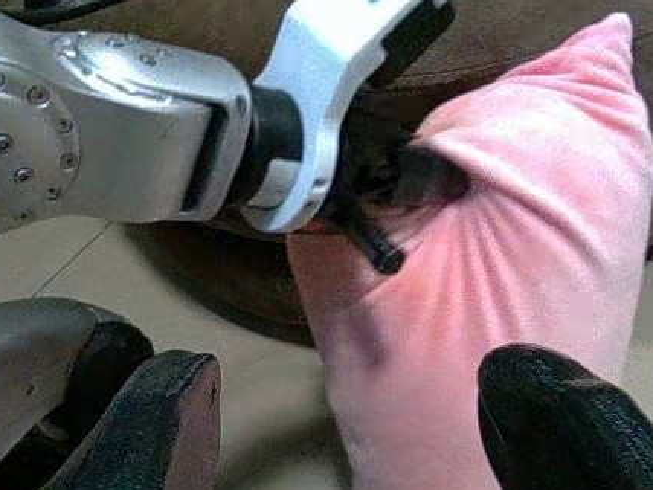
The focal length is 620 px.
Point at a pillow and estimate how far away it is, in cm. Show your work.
Pixel: (501, 301)
Opposite edges: (324, 365), (636, 303)
Size in pixels = √((636 - 324)² + (365 - 303)²) = 318 px
Actual size ≈ 18.8 cm
Depth = focal length × actual size / size in pixels = 620 × 18.8 / 318 = 36.7 cm
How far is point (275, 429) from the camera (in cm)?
65.4
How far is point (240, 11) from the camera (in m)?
0.39
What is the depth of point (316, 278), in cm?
34.6
